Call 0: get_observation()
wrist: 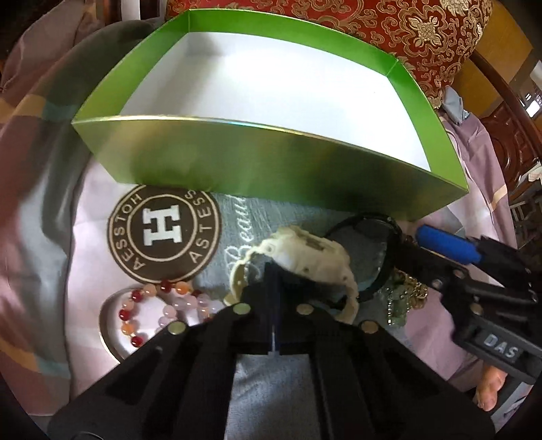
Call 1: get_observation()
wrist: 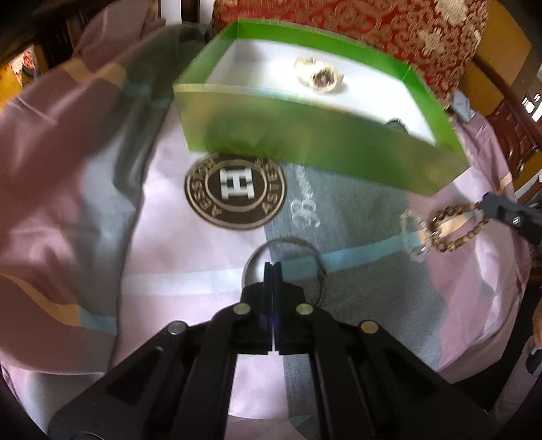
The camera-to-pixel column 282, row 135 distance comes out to 14.8 cm.
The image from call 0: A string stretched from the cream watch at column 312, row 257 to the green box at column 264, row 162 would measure 5.3 cm.
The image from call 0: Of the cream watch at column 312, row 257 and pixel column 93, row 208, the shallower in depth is the cream watch at column 312, row 257.
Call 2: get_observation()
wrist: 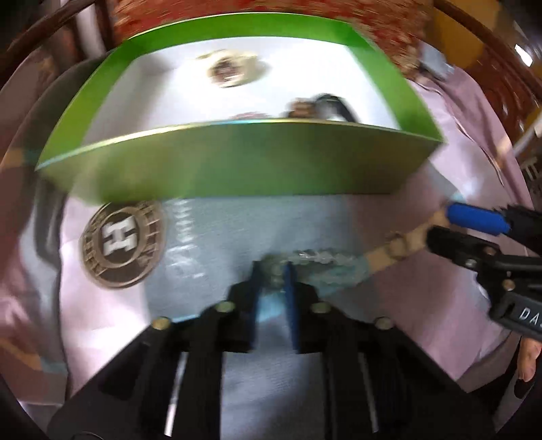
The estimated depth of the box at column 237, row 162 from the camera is 10.5 cm.
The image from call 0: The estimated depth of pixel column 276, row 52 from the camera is 19.7 cm.
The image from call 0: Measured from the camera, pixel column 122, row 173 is 11.5 cm away.
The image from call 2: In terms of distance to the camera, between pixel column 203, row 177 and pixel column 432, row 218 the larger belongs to pixel column 432, row 218.
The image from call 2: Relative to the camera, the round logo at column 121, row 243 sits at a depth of 12.4 cm.
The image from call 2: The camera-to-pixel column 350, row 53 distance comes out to 17.7 cm.
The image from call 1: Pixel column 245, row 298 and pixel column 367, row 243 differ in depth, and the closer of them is pixel column 245, row 298.
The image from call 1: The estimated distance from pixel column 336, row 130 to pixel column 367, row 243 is 9.3 cm.
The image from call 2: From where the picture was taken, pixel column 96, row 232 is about 12.3 cm away.
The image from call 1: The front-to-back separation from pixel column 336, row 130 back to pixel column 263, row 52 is 10.0 cm.
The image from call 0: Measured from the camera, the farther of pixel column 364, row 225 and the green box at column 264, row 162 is pixel column 364, row 225.
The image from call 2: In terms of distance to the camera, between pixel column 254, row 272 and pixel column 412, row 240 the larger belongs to pixel column 412, row 240.
